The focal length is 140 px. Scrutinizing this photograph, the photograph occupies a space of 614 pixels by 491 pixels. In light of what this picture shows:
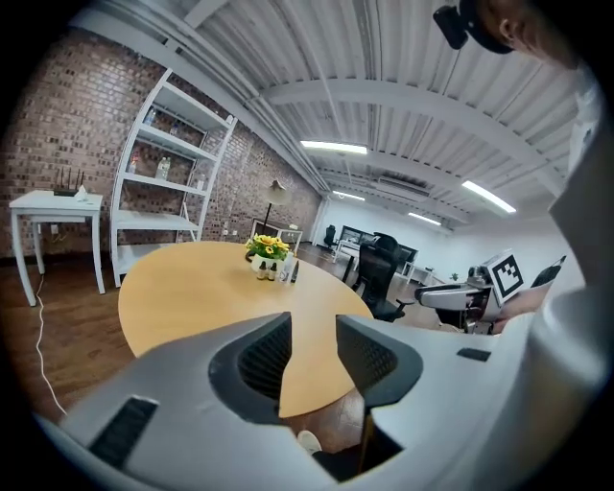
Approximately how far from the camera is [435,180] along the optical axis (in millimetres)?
2344

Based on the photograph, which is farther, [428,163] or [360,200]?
[360,200]

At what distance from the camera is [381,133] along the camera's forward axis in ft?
7.134

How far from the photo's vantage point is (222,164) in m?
2.032

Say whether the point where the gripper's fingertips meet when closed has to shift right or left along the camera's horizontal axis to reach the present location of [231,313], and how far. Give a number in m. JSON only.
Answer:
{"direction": "left", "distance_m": 0.227}

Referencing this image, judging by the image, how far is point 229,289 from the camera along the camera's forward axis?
45.2cm

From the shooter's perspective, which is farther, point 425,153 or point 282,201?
point 425,153

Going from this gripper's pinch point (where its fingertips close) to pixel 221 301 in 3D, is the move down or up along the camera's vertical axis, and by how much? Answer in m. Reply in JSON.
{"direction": "down", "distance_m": 0.126}

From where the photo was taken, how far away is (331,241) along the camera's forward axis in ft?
17.305

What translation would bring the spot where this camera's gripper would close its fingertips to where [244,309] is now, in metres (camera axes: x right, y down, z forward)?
(-0.205, 0.148, 0.278)

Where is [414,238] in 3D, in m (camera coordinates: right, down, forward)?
(3.787, -0.132, 4.594)

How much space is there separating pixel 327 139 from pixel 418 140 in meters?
1.948

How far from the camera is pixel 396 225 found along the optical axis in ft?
15.704

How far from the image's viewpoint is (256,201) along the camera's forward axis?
3.100m

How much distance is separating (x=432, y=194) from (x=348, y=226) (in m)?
3.029

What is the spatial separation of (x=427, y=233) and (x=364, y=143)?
4.002 metres

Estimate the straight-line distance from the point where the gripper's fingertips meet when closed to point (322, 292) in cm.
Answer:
59.6

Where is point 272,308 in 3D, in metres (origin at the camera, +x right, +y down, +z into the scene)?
(-0.122, 0.218, 0.443)

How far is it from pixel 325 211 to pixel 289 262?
17.360 feet

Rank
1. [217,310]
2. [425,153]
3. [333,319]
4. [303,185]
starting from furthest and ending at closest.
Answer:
[303,185] > [425,153] > [333,319] > [217,310]

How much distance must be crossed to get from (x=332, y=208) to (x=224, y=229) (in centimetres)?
418.1

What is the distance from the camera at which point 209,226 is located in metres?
2.228

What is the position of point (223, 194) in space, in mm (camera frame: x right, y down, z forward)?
(-1534, -843, 2263)

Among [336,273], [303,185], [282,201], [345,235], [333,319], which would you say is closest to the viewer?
[333,319]

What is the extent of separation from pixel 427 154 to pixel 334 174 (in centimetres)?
292.6

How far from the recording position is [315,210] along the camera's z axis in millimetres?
6399
